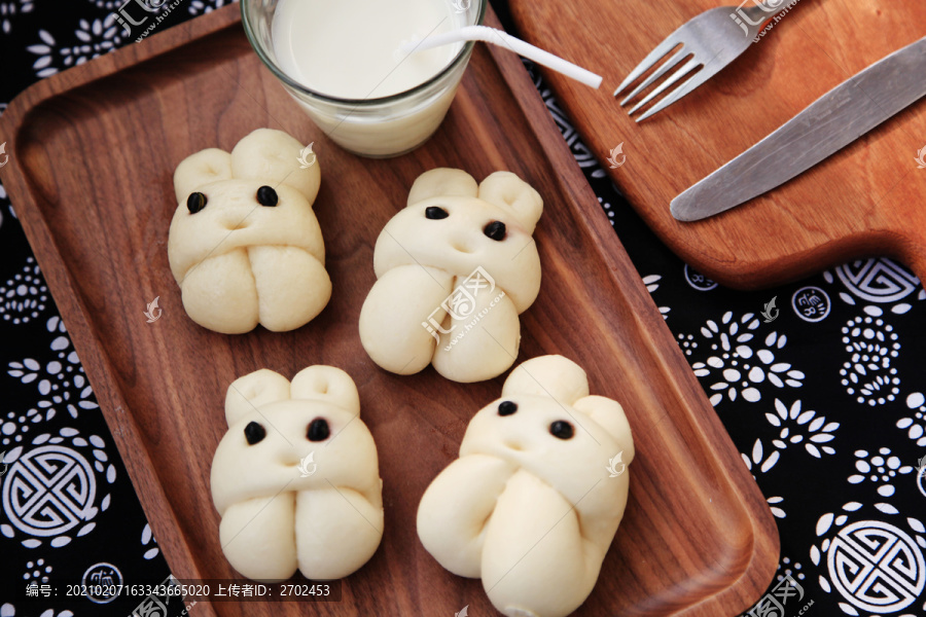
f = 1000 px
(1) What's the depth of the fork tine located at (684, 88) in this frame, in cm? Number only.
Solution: 47.4
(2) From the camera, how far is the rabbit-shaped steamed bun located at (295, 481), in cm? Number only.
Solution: 40.1
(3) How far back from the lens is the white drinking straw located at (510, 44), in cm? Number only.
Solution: 41.7
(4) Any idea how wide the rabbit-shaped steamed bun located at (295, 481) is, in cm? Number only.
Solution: 8.1
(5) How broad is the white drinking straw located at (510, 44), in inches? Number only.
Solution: 0.2
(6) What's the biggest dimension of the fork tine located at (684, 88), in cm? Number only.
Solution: 4.8
